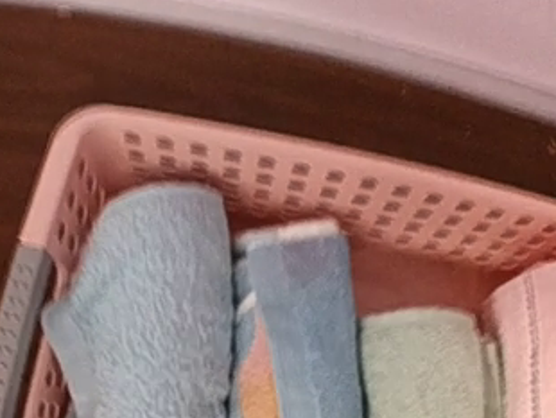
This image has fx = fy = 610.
camera range to the surface at (336, 259) - 10.1 inches.
the surface at (451, 196) z distance from camera - 10.0 inches.
the surface at (113, 158) depth (from camera) - 10.5 inches.
farther from camera (the surface at (214, 330) vs the surface at (399, 234)) - The surface at (399, 234).
the surface at (113, 158) ↔ the surface at (214, 330) distance - 3.6 inches.
